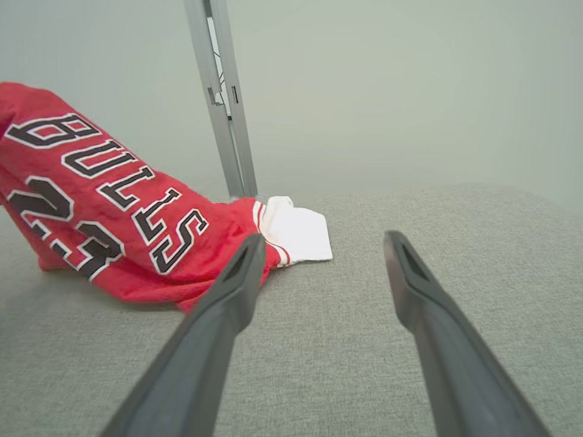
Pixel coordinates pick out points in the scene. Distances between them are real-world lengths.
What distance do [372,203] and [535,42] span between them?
556mm

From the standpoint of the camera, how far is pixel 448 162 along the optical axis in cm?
71.2

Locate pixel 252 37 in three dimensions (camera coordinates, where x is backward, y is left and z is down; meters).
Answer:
(-0.610, 0.077, -0.367)

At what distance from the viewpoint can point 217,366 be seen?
0.069 meters

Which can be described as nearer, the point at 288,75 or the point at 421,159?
the point at 288,75

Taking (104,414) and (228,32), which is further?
(228,32)

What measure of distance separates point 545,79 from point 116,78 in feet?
3.074

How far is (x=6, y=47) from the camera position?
0.641m

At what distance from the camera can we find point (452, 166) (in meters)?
0.718

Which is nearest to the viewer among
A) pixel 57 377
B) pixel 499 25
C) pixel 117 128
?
pixel 57 377

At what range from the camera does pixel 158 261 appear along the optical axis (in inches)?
10.12

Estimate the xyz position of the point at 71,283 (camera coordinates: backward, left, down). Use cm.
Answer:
(-31.4, 22.1, 6.6)

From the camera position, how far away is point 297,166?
0.740 meters

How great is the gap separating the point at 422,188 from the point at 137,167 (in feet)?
1.245

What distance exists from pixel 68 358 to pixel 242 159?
0.567 metres

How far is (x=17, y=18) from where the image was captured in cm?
61.2

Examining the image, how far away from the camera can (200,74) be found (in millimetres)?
651

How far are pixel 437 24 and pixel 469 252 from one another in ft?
1.713

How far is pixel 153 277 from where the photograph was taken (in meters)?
0.265

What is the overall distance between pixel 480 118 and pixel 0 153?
0.803 metres

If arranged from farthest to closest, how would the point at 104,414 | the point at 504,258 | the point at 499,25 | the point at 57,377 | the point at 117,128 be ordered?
the point at 117,128 > the point at 499,25 > the point at 504,258 > the point at 57,377 > the point at 104,414

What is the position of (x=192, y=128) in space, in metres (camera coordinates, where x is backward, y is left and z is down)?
(-0.710, 0.227, -0.207)
